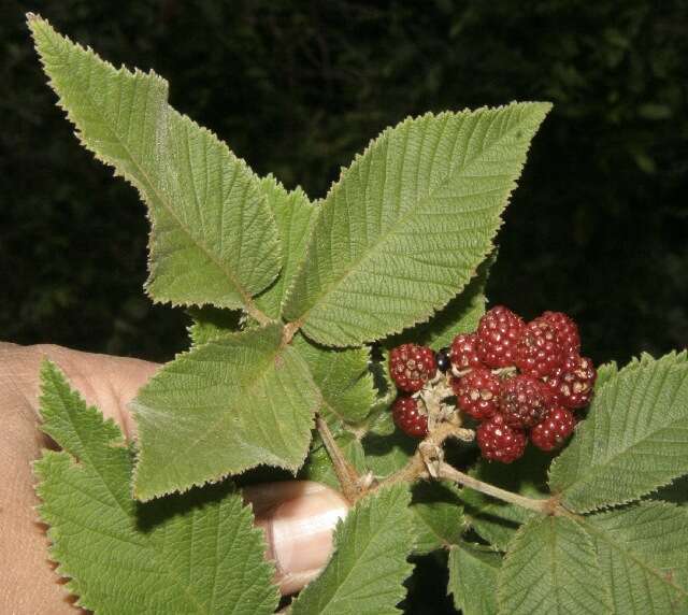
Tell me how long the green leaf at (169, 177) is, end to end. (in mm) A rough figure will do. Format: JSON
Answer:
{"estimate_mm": 65}
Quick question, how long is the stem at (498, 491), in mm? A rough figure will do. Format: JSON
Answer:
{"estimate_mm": 25}
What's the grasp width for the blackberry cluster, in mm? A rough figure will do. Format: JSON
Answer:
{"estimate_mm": 38}
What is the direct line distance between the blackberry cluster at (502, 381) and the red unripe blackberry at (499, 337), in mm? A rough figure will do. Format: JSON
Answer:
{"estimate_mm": 8}
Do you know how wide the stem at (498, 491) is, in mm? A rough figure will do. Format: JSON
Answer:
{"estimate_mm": 2}
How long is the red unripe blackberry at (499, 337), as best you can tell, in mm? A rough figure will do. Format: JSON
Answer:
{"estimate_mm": 12}
